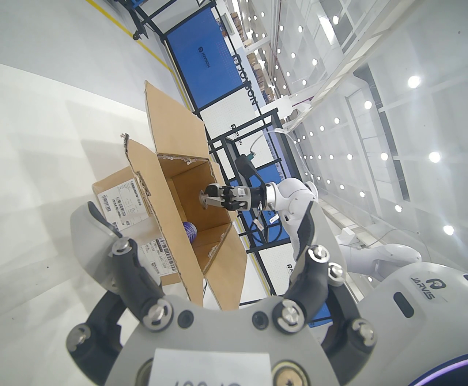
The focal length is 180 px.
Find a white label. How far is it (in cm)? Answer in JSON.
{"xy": [122, 204], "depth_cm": 31.7}
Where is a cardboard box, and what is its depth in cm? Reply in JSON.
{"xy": [215, 249], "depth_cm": 40.8}
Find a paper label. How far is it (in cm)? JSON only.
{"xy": [156, 251], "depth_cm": 30.9}
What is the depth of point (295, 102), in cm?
491.6
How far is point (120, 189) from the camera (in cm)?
31.3
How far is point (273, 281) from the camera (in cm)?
367.2
